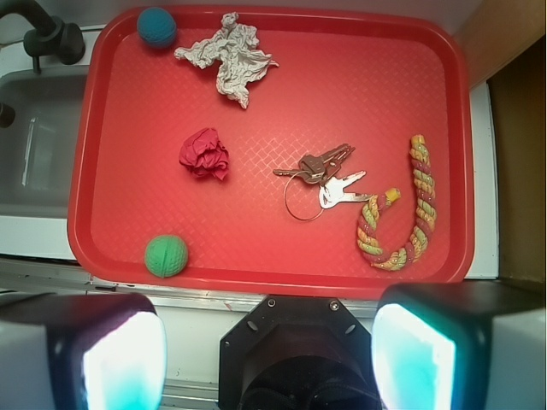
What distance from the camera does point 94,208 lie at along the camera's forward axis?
0.33 m

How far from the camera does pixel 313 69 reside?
1.118ft

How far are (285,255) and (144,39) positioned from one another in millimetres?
308

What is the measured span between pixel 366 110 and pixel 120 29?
1.066ft

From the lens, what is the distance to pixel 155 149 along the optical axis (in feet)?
1.09

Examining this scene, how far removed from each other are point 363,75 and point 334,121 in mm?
72

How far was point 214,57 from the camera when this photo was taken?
0.32 m

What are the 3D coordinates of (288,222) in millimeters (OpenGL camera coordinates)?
(33, -15, -324)

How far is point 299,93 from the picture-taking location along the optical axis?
1.109 feet

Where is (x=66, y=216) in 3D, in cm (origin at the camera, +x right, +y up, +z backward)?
(-24.0, -0.9, -33.8)

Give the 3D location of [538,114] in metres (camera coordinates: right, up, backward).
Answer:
(0.301, 0.102, -0.267)

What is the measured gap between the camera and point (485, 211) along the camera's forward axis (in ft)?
1.09

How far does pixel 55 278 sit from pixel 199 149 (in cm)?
23.9

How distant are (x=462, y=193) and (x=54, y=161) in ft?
1.63

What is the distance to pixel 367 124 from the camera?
1.098ft

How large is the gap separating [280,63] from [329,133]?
106 millimetres

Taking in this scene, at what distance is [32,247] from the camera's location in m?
0.33

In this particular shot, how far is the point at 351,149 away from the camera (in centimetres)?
32.6
